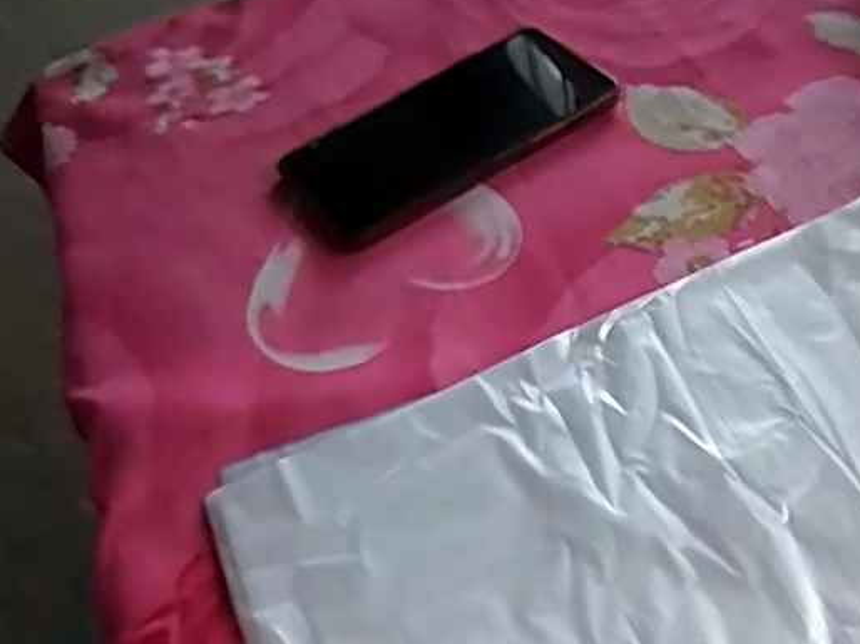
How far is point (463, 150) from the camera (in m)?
0.468
